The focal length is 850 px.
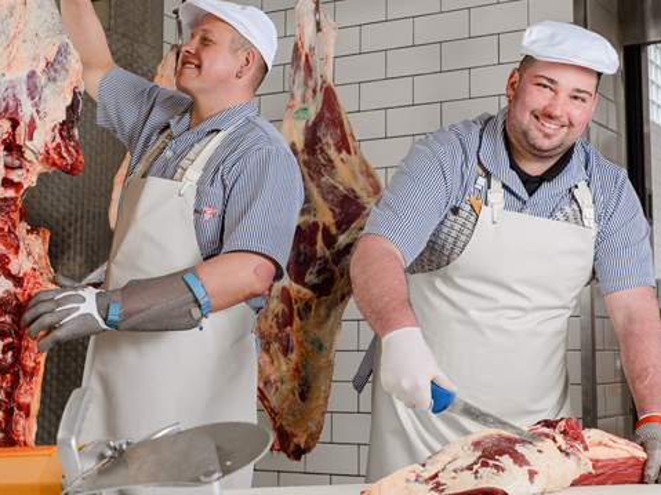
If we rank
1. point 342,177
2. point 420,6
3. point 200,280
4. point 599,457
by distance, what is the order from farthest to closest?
point 420,6
point 342,177
point 200,280
point 599,457

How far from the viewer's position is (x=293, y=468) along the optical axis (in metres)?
3.77

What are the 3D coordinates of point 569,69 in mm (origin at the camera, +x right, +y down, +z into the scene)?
(647, -483, 2256)

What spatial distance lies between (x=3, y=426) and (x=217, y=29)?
1.23 metres

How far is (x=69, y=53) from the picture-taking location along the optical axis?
2024 millimetres

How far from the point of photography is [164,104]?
2600mm

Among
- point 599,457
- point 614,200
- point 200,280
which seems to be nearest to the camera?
point 599,457

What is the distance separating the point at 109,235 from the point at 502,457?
204 cm

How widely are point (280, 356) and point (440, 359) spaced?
0.78 metres

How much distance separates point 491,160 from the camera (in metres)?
2.34

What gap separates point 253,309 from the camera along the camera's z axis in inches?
93.6

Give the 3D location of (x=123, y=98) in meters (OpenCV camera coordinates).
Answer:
(-0.64, -0.46, 2.66)

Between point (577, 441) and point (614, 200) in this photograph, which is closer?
point (577, 441)

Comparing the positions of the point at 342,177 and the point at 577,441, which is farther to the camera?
the point at 342,177

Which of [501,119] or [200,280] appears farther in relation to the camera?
[501,119]

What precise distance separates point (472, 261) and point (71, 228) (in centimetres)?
148

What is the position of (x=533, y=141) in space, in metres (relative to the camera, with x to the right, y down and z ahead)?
(0.55, -0.29, 2.27)

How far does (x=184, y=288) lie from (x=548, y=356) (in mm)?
1062

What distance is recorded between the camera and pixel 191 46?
2472 mm

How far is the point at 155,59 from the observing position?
11.4ft

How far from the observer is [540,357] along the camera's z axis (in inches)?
93.1

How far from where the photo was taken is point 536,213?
7.72 feet

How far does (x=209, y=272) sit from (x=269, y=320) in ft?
3.08
